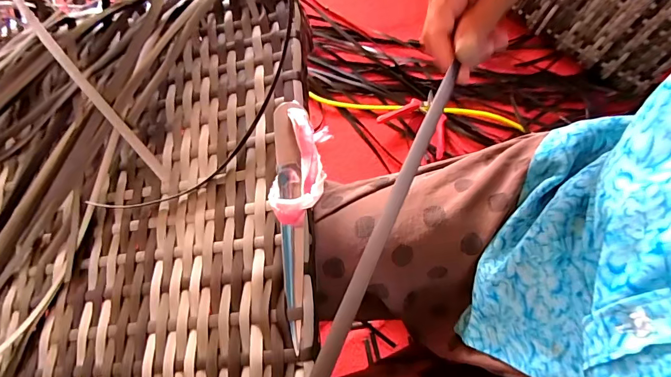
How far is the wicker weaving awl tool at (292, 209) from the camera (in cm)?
29.4
